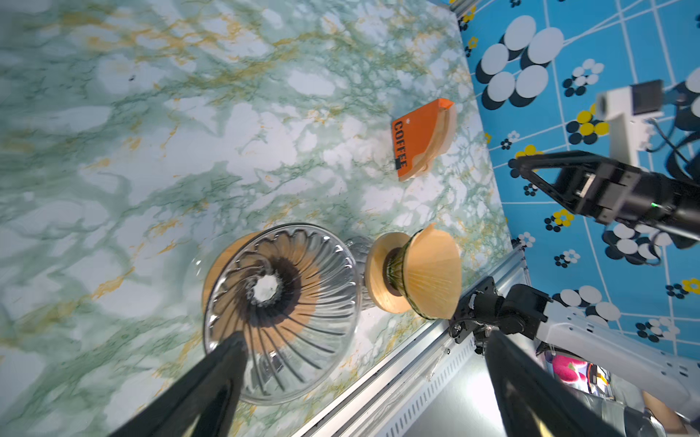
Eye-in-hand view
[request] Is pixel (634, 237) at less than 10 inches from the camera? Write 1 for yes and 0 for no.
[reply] 0
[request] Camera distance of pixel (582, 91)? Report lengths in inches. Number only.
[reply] 23.8
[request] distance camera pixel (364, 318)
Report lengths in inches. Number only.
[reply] 16.3
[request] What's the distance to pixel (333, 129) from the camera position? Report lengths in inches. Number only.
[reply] 16.9
